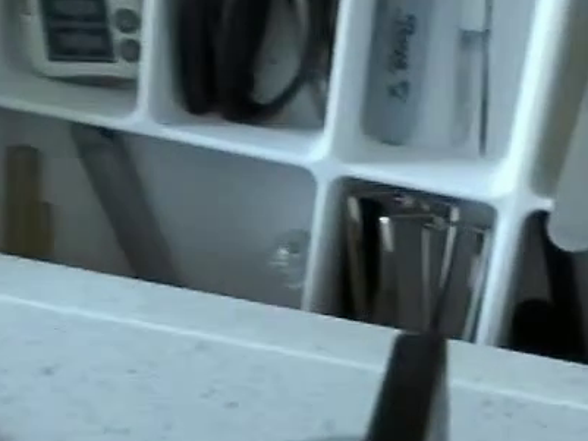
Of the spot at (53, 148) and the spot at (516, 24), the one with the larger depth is the spot at (53, 148).
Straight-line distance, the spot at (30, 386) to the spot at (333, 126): 18.2cm.
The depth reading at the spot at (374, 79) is 54.9cm.
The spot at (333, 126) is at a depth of 54.3cm.
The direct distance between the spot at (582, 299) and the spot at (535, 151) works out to 8.9cm.
